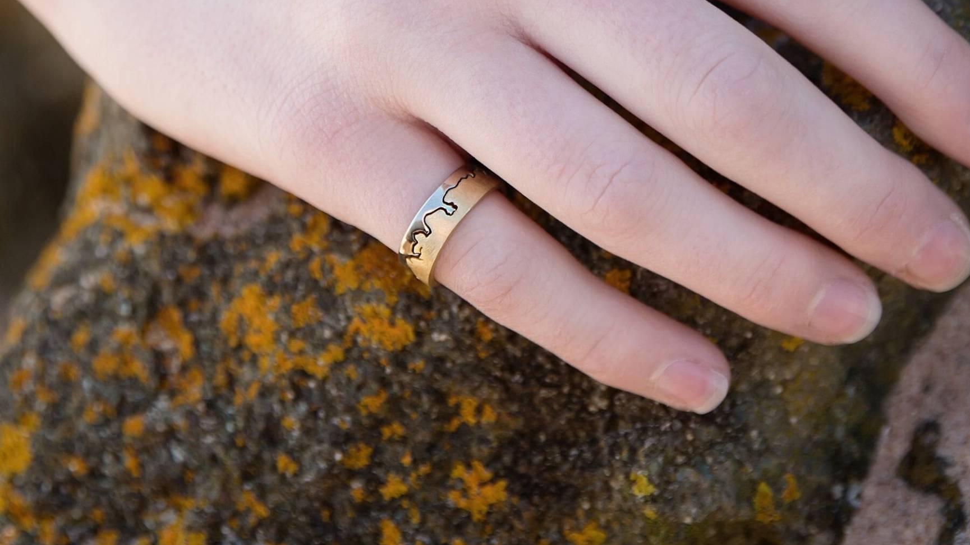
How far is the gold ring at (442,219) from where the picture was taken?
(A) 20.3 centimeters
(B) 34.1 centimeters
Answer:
A
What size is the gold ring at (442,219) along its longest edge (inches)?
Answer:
0.7 inches.
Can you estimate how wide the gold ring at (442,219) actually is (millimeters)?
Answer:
6 millimeters.
